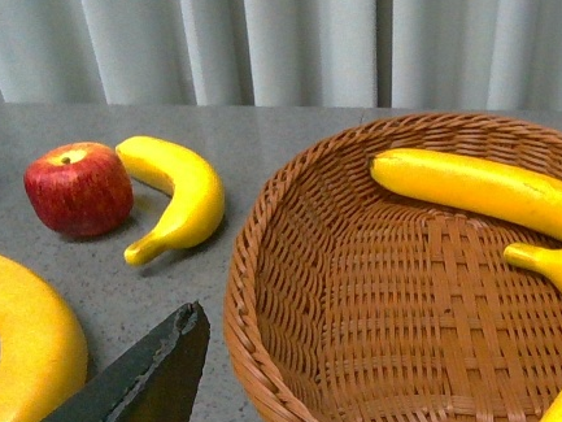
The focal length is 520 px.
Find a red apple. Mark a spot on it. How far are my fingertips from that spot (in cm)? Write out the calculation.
Where the fingertips would meet: at (399, 311), depth ~ 10.0 cm
Red apple: at (79, 190), depth ~ 36.4 cm
Ahead = object depth - fingertip depth = 36.4 - 10.0 = 26.4 cm
Right of the fingertips ~ -20.5 cm
Down from the fingertips ~ -2.6 cm
Distance = sqrt(ahead**2 + right**2 + down**2) = sqrt(26.4**2 + (-20.5)**2 + (-2.6)**2) = 33.5 cm
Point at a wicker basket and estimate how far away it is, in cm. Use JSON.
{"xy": [403, 359], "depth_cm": 27.4}
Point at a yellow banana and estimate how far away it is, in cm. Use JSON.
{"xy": [42, 361], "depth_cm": 24.4}
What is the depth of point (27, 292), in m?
0.289
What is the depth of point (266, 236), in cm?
28.9
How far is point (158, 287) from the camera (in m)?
0.341
